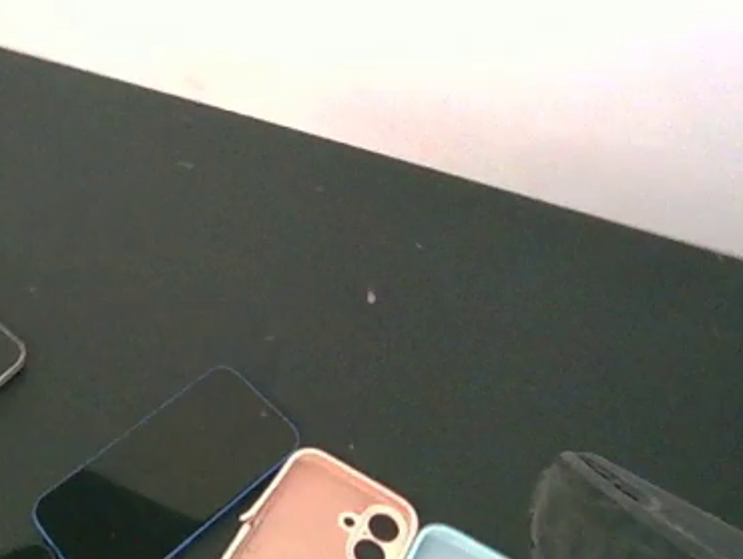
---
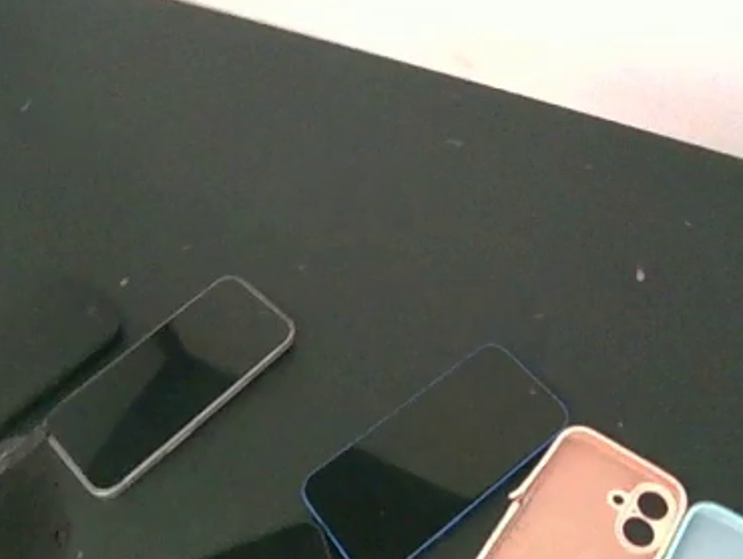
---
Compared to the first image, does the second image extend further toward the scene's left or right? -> left
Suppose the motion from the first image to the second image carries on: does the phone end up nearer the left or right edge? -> right
